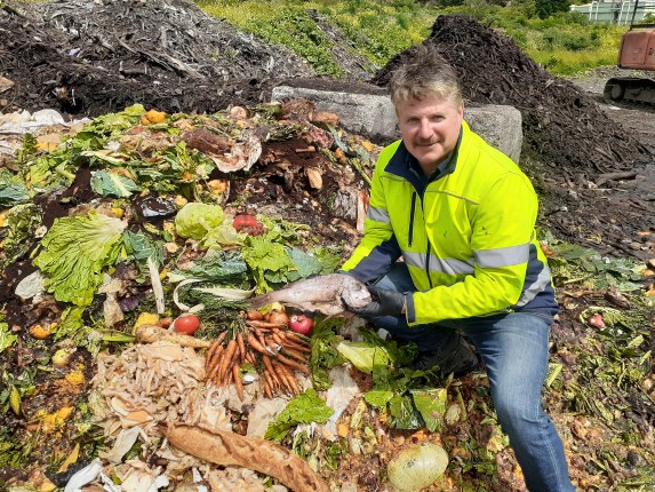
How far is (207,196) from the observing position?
468cm

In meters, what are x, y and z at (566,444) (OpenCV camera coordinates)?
(1.48, 1.23, 3.28)

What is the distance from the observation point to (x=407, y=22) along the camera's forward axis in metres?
26.6

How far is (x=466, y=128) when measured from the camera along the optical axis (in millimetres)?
2873

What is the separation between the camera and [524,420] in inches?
100

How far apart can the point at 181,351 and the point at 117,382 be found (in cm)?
42

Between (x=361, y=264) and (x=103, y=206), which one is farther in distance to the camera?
(x=103, y=206)

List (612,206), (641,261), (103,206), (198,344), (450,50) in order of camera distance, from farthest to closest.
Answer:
(450,50) > (612,206) > (641,261) > (103,206) > (198,344)

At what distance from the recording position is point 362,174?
18.7 feet

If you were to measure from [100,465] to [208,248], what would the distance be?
1.69 m

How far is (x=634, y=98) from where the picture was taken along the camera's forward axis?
50.3 feet

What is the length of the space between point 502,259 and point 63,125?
6.02 m

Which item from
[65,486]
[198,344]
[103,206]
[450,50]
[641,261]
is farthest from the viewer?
[450,50]

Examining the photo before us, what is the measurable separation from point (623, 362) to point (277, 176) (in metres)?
3.31

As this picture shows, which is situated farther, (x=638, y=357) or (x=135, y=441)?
(x=638, y=357)

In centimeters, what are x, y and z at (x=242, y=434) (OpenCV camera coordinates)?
(-52, 115, 323)

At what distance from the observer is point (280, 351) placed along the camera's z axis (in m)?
3.51

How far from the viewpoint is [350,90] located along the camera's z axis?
25.2 feet

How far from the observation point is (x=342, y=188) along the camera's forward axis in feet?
17.4

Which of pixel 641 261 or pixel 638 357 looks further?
pixel 641 261

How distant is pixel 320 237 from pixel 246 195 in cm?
82

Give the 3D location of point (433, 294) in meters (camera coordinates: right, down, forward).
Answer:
(0.57, 0.26, 2.82)

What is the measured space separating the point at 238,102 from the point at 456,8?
4309 cm
